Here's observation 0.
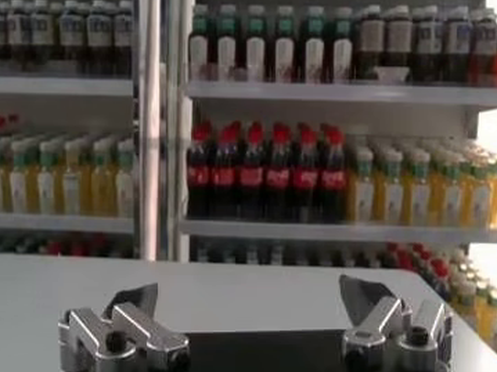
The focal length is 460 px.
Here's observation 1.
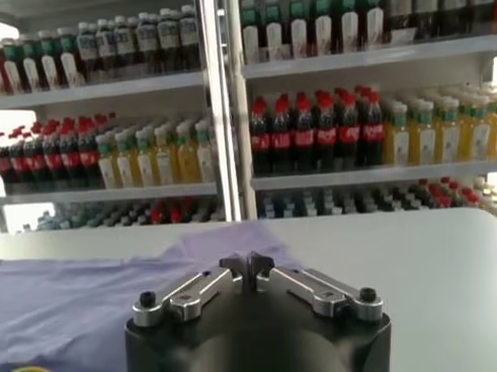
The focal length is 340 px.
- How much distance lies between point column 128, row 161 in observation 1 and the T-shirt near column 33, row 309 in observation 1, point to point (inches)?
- 31.4 in
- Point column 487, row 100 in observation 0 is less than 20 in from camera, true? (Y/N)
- N
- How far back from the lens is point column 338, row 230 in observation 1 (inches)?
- 21.4 in
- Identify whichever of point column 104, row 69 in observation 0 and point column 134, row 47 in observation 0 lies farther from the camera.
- Point column 104, row 69 in observation 0
